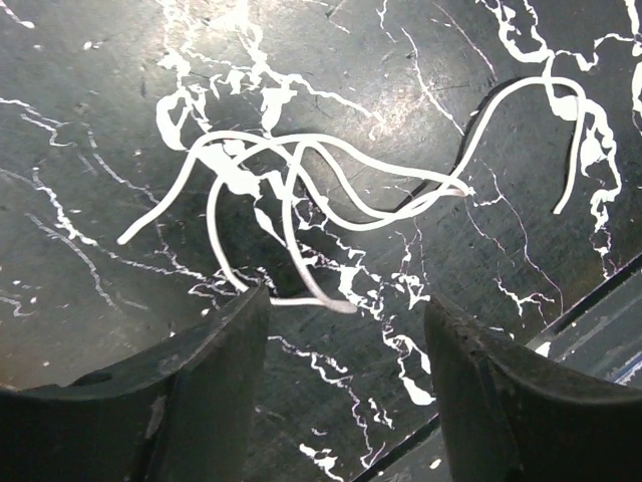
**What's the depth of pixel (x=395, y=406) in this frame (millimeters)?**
238 mm from the camera.

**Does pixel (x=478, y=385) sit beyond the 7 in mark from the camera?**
nope

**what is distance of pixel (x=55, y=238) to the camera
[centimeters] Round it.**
17 cm.

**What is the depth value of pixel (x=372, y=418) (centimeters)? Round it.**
It's about 24 cm away.

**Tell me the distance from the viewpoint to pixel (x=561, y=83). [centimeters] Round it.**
The depth is 20 cm.

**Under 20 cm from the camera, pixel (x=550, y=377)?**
yep

